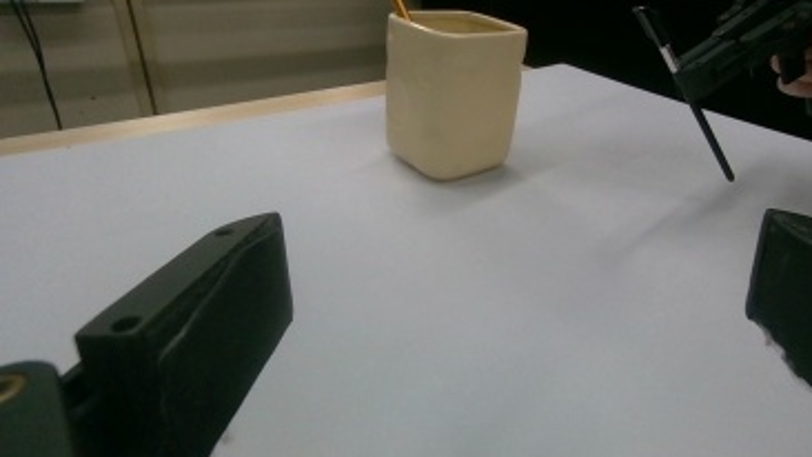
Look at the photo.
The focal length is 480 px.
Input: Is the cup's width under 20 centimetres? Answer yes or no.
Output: Yes
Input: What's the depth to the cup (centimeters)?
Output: Looking through the camera, the cup is about 32.5 centimetres away.
